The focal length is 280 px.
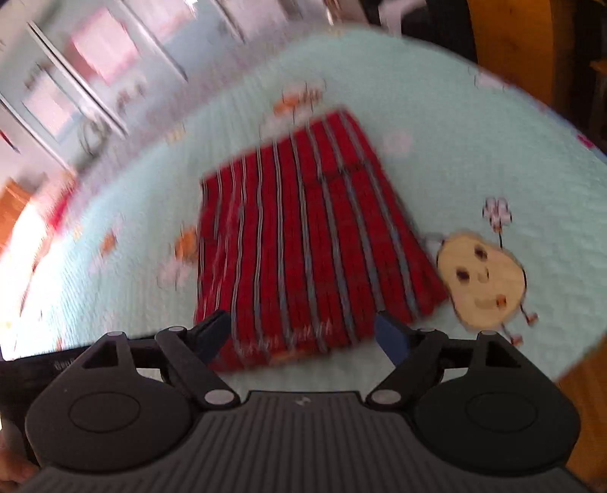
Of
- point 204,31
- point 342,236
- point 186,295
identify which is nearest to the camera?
point 342,236

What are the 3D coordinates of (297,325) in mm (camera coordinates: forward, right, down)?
(239, -8, 62)

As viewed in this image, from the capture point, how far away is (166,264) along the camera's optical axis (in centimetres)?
45.8

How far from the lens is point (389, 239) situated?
0.254 meters

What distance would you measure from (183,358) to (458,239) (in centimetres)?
25.9

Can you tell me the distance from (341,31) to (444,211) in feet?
2.593

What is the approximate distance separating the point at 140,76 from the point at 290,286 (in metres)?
2.408

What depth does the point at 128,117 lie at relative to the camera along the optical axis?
72.32 inches

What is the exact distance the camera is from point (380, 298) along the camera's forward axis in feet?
0.740

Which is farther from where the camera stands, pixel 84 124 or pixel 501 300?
pixel 84 124

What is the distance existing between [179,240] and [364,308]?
379 mm

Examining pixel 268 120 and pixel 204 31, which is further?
pixel 204 31

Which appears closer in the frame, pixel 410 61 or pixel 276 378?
pixel 276 378

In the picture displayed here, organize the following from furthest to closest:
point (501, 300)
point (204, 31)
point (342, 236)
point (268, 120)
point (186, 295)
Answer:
point (204, 31), point (268, 120), point (186, 295), point (342, 236), point (501, 300)

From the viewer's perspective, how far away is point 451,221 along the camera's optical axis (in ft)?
0.855

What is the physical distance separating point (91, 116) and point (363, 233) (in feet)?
8.501

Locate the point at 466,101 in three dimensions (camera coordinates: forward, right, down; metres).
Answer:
(0.328, 0.241, -0.230)

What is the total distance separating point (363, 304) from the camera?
22.8cm

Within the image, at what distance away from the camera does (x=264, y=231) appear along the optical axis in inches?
12.50

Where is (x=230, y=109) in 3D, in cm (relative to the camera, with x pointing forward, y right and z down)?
(68.0, -20.8, -39.8)

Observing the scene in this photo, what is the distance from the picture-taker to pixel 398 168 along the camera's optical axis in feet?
1.069

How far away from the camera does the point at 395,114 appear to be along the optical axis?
0.381 m

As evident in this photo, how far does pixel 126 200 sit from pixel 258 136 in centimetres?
51.8
